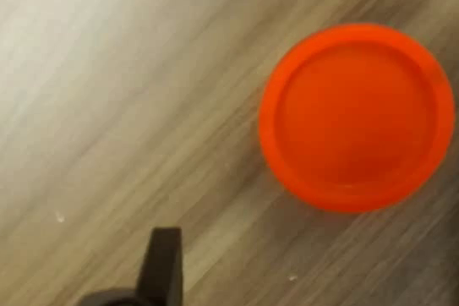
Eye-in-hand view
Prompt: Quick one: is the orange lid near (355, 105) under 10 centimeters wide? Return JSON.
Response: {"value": true}

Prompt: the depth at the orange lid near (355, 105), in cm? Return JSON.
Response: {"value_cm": 16.5}

